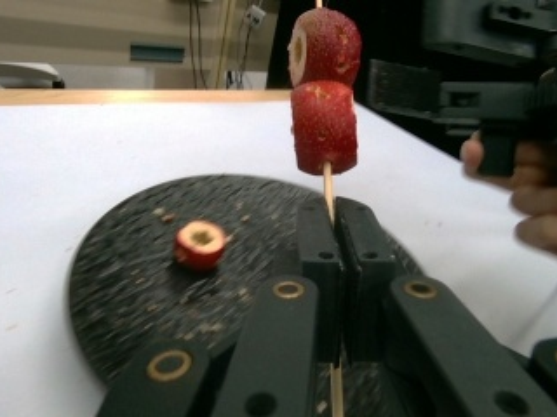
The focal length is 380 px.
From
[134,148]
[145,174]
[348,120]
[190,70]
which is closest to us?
[348,120]

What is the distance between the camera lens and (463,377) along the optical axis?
0.161 feet

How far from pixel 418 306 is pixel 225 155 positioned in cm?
32.4

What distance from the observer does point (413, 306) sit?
0.213 feet

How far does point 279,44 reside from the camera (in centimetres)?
163.4

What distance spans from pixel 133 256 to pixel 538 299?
0.995 ft

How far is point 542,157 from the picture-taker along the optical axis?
189mm

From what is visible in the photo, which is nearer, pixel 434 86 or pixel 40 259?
pixel 434 86

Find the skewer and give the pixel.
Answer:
[326,185]

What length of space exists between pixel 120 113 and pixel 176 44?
1209 millimetres

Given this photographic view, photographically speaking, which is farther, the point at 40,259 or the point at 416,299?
the point at 40,259

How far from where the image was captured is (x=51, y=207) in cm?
25.2

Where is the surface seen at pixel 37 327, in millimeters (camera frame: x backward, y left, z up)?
(-181, 114, -57)

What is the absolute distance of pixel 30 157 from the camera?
11.54 inches

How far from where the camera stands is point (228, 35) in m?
1.543

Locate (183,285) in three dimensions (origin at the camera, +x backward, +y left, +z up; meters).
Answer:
(-0.209, 0.052, -0.043)

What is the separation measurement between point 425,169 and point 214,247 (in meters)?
0.344

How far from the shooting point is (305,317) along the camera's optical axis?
0.064 metres
